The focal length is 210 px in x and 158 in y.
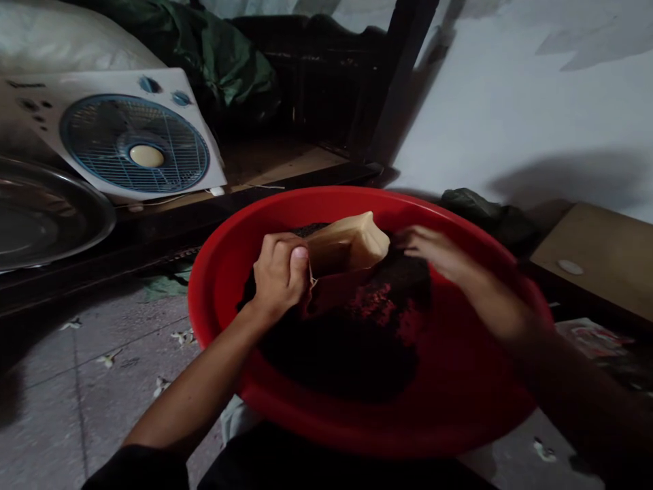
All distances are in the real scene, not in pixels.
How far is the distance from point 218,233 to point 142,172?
1.106ft

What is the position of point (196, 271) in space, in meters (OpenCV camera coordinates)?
(-0.233, 0.064, 0.361)

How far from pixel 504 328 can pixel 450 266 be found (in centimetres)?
11.1

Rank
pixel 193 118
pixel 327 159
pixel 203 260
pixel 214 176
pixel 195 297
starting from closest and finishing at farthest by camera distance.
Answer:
pixel 195 297 → pixel 203 260 → pixel 193 118 → pixel 214 176 → pixel 327 159

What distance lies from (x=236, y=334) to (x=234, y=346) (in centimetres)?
1.7

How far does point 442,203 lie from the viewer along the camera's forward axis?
3.718ft

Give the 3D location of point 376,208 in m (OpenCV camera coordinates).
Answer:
(0.136, -0.132, 0.611)

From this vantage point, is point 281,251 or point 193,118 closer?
point 281,251

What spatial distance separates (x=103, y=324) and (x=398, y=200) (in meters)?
1.42

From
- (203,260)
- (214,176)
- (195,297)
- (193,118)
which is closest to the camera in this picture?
(195,297)

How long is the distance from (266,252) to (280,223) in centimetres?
30.8

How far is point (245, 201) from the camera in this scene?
2.306ft

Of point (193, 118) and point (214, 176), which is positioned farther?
point (214, 176)

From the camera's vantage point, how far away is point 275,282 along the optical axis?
241 mm

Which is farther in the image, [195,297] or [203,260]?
[203,260]

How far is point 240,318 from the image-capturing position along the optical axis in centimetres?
26.3

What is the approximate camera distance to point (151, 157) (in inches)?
18.40

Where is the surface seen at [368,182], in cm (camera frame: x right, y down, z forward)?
(18.4, -36.9, 98.7)

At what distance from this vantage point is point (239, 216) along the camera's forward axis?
18.43 inches

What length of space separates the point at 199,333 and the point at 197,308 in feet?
0.16

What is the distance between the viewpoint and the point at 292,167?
2.763 ft

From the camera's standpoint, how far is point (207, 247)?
39.4 cm

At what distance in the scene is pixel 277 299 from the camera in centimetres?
25.1
